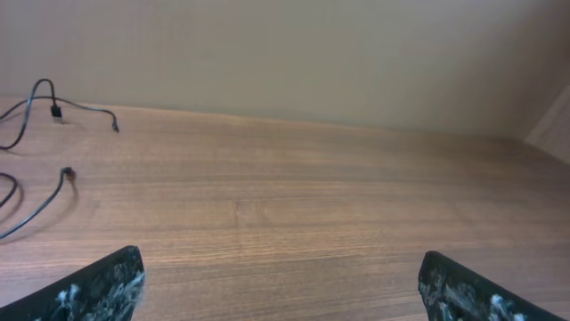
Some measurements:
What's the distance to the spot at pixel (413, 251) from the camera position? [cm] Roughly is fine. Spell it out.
Thirty-eight centimetres
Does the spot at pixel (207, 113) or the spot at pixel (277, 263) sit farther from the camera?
The spot at pixel (207, 113)
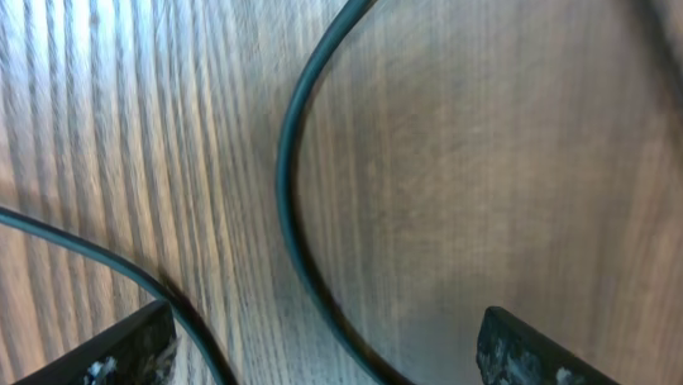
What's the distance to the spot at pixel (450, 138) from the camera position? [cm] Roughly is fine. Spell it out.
Twelve centimetres
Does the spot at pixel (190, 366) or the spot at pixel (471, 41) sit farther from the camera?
The spot at pixel (190, 366)
